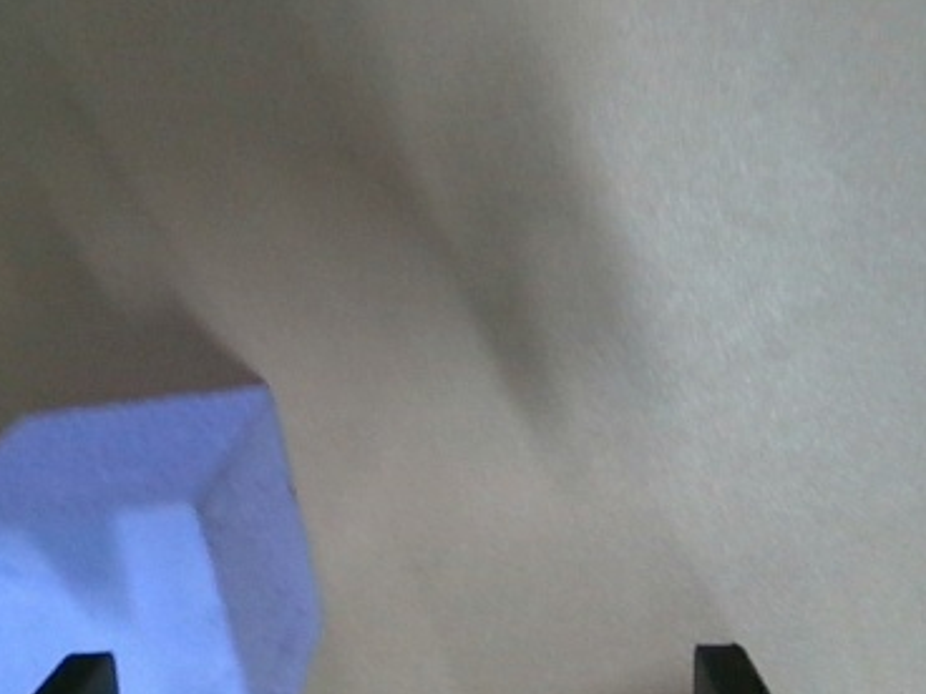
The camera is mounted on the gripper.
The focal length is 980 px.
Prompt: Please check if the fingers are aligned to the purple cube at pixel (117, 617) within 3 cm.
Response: nope

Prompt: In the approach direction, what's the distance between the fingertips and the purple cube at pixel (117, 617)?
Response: about 0.6 cm

